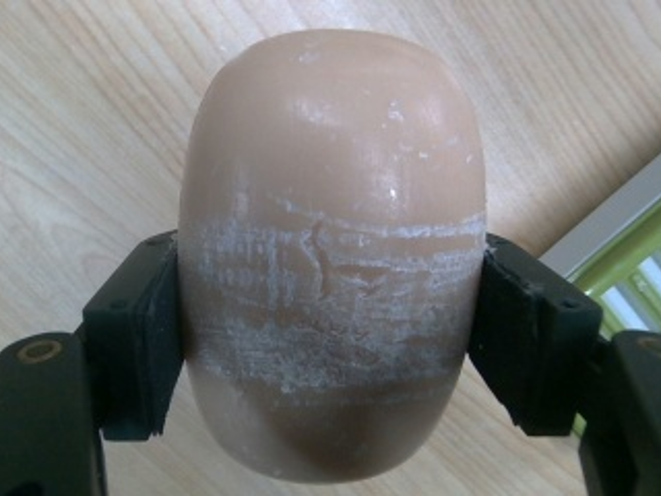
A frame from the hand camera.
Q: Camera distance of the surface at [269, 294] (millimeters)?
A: 71 mm.
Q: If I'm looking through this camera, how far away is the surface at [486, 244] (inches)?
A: 3.8 in.
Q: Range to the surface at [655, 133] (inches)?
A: 6.8 in.
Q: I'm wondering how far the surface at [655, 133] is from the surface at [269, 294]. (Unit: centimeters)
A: 17.1 cm.
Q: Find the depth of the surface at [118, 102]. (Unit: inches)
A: 5.8 in.
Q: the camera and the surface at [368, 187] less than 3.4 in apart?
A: Yes.
